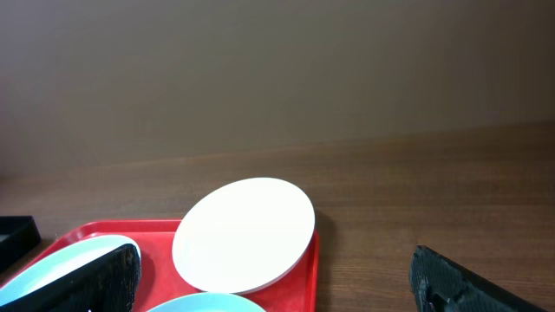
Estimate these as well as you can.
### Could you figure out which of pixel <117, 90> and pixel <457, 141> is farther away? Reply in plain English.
Of pixel <117, 90> and pixel <457, 141>, the more remote from the camera is pixel <117, 90>.

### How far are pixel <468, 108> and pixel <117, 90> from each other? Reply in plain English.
The real-world distance between pixel <468, 108> and pixel <117, 90> is approximately 75.2 cm.

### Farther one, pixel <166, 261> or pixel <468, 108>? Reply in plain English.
In terms of distance to the camera, between pixel <166, 261> and pixel <468, 108> the larger belongs to pixel <468, 108>.

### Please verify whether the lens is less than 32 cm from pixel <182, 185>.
no

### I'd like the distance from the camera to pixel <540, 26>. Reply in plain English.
The depth of pixel <540, 26> is 47.1 cm.

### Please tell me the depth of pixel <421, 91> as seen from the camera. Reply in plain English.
The camera sees pixel <421, 91> at a depth of 54.6 cm.

